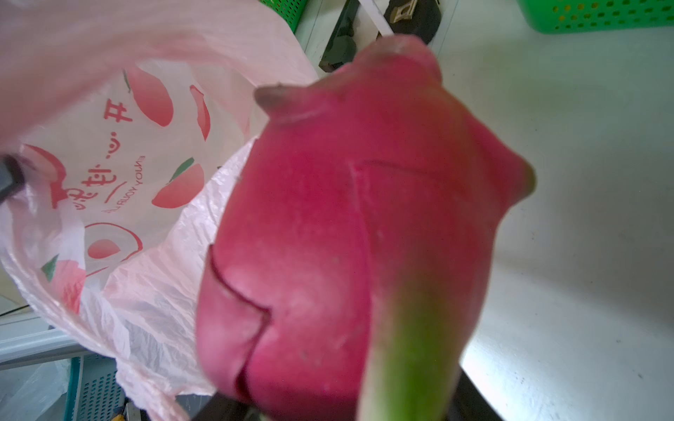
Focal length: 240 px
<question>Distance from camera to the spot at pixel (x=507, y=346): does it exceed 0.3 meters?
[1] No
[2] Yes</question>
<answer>[1]</answer>
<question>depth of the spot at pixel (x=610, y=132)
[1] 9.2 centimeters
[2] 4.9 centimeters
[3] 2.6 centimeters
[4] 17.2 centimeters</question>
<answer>[4]</answer>
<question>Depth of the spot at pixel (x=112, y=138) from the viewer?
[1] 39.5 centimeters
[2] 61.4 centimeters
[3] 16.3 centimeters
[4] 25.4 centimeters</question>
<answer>[3]</answer>
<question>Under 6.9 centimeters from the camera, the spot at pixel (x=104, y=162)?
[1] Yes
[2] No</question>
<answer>[2]</answer>
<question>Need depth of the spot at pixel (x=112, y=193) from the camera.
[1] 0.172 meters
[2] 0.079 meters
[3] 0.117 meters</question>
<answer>[1]</answer>
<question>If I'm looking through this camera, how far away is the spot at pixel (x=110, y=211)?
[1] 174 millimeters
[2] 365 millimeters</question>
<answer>[1]</answer>
